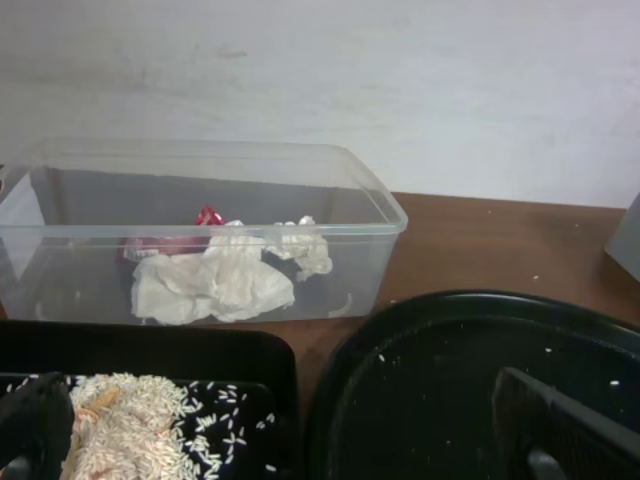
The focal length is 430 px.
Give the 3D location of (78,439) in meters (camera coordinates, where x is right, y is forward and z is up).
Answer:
(-0.131, 0.222, -0.108)

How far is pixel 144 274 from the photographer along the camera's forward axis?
0.984 feet

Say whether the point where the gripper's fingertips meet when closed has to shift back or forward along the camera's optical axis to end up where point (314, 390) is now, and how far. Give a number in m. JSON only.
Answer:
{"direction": "forward", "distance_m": 0.210}

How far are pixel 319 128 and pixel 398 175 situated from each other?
135 millimetres

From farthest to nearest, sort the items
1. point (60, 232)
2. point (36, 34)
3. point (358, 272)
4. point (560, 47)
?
point (560, 47) > point (36, 34) > point (358, 272) > point (60, 232)

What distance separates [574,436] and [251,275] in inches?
10.51

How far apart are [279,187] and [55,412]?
0.41 meters

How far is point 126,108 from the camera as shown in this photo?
1.773 feet

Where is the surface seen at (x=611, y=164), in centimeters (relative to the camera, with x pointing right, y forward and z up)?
(42.3, 66.3, 11.0)

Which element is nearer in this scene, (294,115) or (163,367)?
(163,367)

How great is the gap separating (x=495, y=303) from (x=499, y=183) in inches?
11.87

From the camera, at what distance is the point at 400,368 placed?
0.34 m

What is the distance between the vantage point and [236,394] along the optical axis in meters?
0.29

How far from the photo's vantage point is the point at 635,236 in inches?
20.44

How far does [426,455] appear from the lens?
0.902 ft

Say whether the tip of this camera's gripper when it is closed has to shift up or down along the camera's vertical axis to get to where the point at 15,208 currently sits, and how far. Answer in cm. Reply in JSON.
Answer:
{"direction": "up", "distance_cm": 6.0}

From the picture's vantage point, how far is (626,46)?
0.58 meters

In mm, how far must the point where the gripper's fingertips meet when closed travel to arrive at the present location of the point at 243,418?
202

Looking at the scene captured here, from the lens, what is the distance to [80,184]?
433 mm

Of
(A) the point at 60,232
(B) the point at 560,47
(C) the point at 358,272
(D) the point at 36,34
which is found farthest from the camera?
(B) the point at 560,47

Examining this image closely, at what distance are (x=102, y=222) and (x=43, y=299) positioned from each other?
0.18 metres

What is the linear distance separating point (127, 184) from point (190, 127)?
0.15m

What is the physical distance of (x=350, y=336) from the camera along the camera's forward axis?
338mm

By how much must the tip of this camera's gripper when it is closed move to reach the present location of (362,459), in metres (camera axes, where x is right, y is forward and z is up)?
(0.034, 0.170, -0.100)

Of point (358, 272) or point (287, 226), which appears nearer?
point (287, 226)

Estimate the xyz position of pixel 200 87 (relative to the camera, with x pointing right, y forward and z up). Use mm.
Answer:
(-153, 541, 195)

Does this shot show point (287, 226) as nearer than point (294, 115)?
Yes
